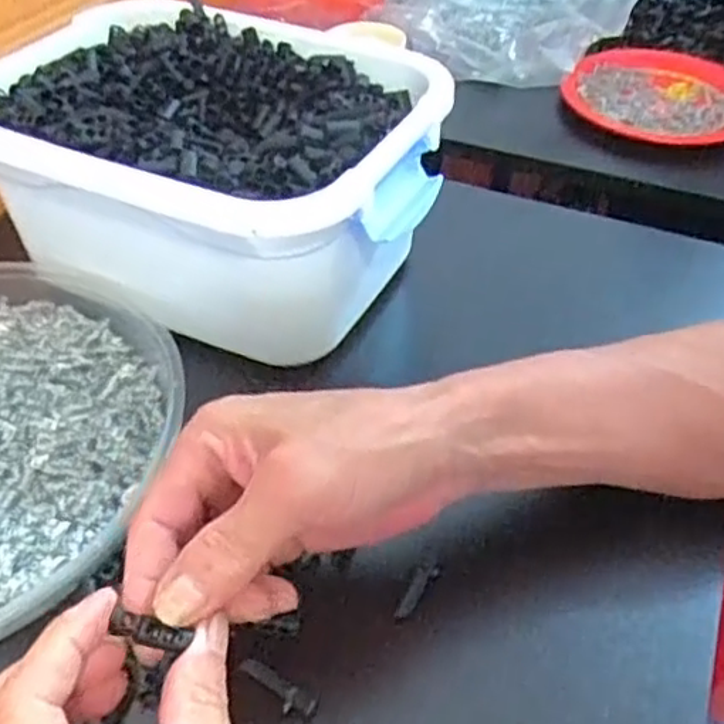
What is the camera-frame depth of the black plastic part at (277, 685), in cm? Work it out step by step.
Opposite edges: (237, 665), (314, 716)
Real size across the view ≈ 3.6 cm
Apparent size = √((314 − 237)² + (716 − 665)²) = 92 px
Focal length ≈ 800 px
Distance = focal length × real size / apparent size = 800 × 3.6 / 92 = 31.3 cm
